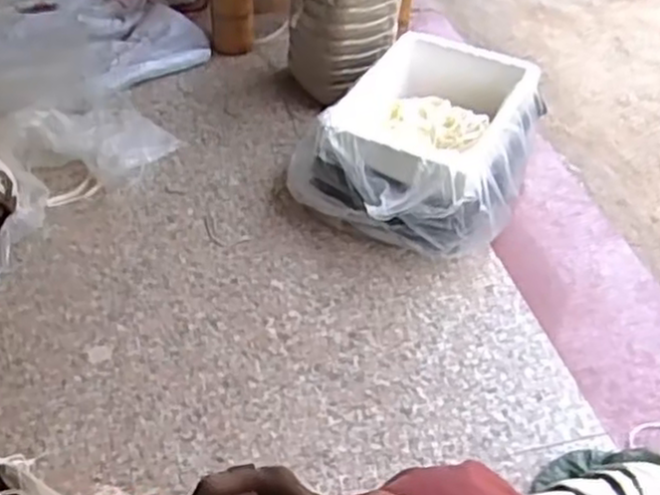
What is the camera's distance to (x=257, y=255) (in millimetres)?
1153

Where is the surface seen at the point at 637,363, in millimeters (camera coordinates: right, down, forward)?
(425, 163, 1052)

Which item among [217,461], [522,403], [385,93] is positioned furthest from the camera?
[385,93]

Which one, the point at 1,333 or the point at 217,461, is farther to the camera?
the point at 1,333

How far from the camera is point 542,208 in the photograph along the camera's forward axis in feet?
4.291

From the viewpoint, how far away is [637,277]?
1.167 metres

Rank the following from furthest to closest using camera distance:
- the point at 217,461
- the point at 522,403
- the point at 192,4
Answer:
the point at 192,4, the point at 522,403, the point at 217,461

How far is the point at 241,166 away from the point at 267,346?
1.334 feet

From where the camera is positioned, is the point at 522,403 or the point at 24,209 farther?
the point at 24,209

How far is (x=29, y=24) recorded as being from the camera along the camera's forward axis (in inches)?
60.78

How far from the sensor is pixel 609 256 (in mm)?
1205

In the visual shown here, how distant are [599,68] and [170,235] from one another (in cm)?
108.5

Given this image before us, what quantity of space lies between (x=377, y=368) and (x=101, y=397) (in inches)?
14.75

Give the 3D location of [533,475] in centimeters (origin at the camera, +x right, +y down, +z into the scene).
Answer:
(24.7, 28.2, 91.4)

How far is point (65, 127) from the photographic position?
1256 mm

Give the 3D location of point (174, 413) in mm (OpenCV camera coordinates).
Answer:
(-204, 217, 939)

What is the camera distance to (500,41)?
1739mm

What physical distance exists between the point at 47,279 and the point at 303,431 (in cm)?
47.3

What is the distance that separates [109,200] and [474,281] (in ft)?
2.020

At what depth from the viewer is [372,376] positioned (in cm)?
100.0

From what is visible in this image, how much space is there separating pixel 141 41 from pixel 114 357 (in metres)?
0.804

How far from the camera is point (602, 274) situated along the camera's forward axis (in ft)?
3.861

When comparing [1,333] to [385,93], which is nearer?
[1,333]
